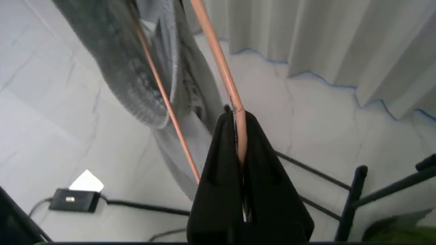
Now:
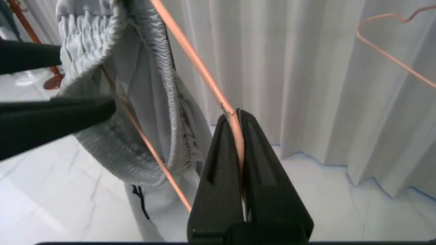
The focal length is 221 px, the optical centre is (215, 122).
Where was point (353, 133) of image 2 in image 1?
[373, 50]
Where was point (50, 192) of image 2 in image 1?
[52, 104]
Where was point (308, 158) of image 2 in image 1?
[316, 77]
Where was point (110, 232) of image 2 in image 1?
[114, 141]
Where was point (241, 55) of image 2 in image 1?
out of view
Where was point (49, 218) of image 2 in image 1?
[55, 127]
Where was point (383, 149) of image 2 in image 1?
[403, 68]
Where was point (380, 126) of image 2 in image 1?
[409, 41]
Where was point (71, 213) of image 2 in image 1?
[75, 124]
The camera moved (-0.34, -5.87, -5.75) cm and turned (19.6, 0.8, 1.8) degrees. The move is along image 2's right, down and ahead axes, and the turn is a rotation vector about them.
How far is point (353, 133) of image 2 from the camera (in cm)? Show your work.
Same point in image 1: (373, 50)
Lens distortion: small
Without the rotation = (373, 50) rotated by (-19.6, -0.8, -1.8) degrees = (359, 124)
Parallax in y = 124 − 133 = -9 px, too small to triangulate
Estimated depth ≈ 113.0 cm
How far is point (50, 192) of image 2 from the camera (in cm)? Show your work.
Same point in image 1: (52, 104)
Lens distortion: small
Without the rotation = (52, 104) rotated by (-19.6, -0.8, -1.8) degrees = (42, 187)
Parallax in x = 42 − 50 = -8 px, too small to triangulate
Estimated depth ≈ 135.9 cm
